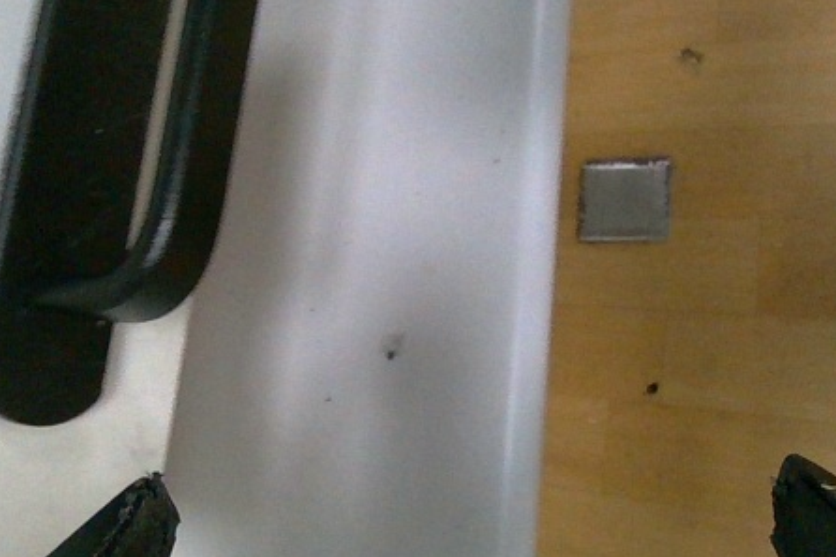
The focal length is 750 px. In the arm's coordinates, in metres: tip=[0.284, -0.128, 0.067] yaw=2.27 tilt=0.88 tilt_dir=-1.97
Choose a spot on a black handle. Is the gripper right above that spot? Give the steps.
Black handle: at (104, 165)
Going straight down, the gripper lands at: (640, 481)
Error right in the image: about -0.072 m
Error up in the image: about 0.056 m
Image right, in the arm's axes = (cos(yaw), sin(yaw)) = (cos(2.27), sin(2.27)) = (-0.644, 0.765)
Image up, in the arm's axes = (-sin(yaw), cos(yaw)) = (-0.765, -0.644)
Move = error right * image right + error up * image up = -0.072 * (-0.644, 0.765) + 0.056 * (-0.765, -0.644) = (0.004, -0.091) m
New position = tip + move = (0.284, -0.128) + (0.004, -0.091) = (0.288, -0.219) m
Distance to move = sqrt(0.004^2 + (-0.091)^2) = 0.091 m
Lined up (within 0.02 m)? 0.091 >= 0.02, so no
